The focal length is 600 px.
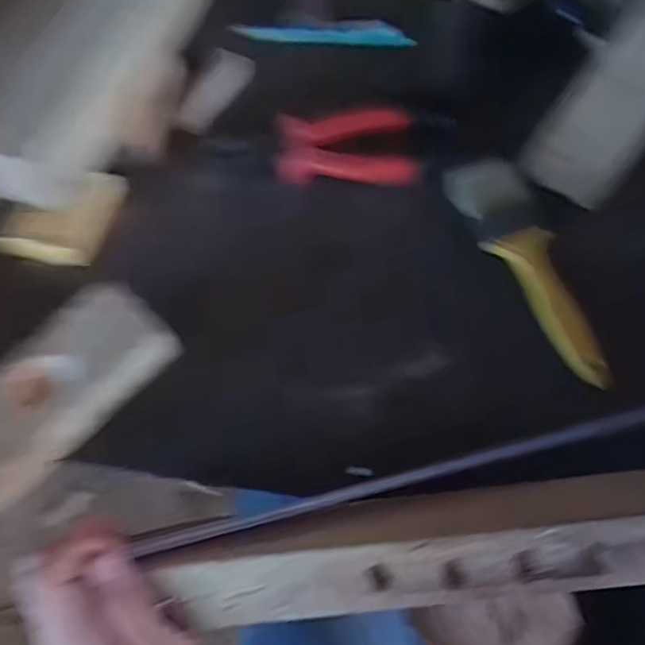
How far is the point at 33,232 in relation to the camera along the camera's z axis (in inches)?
16.19

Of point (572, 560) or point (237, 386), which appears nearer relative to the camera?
point (572, 560)

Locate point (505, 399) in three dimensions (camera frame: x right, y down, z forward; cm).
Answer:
(13.4, 5.6, 42.9)

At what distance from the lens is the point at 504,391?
42.9cm

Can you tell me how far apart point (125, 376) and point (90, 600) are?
120 mm

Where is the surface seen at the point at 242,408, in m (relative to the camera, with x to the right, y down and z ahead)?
(-0.050, 0.055, 0.386)

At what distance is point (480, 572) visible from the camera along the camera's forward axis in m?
0.300

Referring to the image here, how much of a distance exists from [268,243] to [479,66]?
0.217m

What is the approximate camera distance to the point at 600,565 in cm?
28.9

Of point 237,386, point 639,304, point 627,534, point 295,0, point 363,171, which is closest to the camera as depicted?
point 627,534

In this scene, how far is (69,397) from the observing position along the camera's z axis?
0.352 meters

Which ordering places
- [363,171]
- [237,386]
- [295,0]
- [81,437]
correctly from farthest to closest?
[295,0] > [363,171] > [237,386] > [81,437]

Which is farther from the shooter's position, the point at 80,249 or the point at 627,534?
the point at 80,249

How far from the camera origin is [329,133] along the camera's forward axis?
44.1 centimetres

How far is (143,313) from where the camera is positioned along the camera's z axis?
1.229 ft

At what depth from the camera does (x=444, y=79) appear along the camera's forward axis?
0.457 meters

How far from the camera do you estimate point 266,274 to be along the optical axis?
0.394 m

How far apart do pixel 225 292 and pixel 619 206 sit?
429 millimetres

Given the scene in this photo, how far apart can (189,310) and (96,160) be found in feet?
0.408

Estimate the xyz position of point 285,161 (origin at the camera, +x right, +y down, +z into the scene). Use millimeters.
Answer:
(-25, -113, 430)

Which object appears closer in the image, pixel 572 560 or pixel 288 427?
pixel 572 560

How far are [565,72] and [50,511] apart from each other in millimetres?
974

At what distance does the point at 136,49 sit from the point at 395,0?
20.0cm
